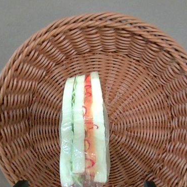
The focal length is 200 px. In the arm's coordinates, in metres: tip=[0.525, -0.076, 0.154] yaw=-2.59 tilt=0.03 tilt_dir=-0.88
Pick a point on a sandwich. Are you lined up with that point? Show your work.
Sandwich: at (83, 131)
Spot straight below the gripper: (89, 171)
Error right in the image ≈ -0.007 m
Error up in the image ≈ 0.036 m
Image right, in the arm's axes = (cos(yaw), sin(yaw)) = (cos(-2.59), sin(-2.59)) = (-0.852, -0.524)
Image up, in the arm's axes = (-sin(yaw), cos(yaw)) = (0.524, -0.852)
Move = error right × image right + error up × image up = -0.007 × (-0.852, -0.524) + 0.036 × (0.524, -0.852) = (0.025, -0.027) m
Target = tip + move = (0.525, -0.076) + (0.025, -0.027) = (0.550, -0.103) m
Distance to move = √(0.025² + (-0.027)²) = 0.037 m
Lined up (within 0.02 m)? 0.037 ≥ 0.02, so no
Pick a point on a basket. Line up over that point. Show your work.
Basket: at (156, 124)
Spot straight below the gripper: (89, 171)
Error right in the image ≈ 0.094 m
Error up in the image ≈ 0.028 m
Image right, in the arm's axes = (cos(yaw), sin(yaw)) = (cos(-2.59), sin(-2.59)) = (-0.852, -0.524)
Image up, in the arm's axes = (-sin(yaw), cos(yaw)) = (0.524, -0.852)
Move = error right × image right + error up × image up = 0.094 × (-0.852, -0.524) + 0.028 × (0.524, -0.852) = (-0.065, -0.073) m
Target = tip + move = (0.525, -0.076) + (-0.065, -0.073) = (0.460, -0.149) m
Distance to move = √((-0.065)² + (-0.073)²) = 0.098 m
Lined up to begin with (within 0.02 m)? 0.098 ≥ 0.02, so no
